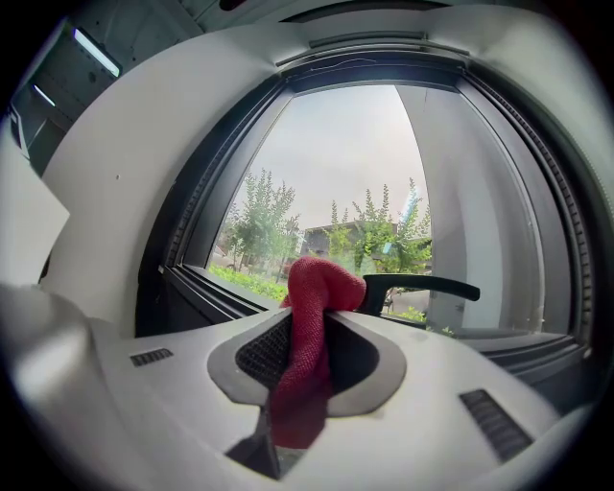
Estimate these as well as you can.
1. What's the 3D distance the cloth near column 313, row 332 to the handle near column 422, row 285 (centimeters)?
11.1
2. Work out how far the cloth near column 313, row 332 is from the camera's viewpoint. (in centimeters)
8.4
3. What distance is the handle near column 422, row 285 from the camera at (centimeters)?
11.5
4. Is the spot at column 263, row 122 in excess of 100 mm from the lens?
yes
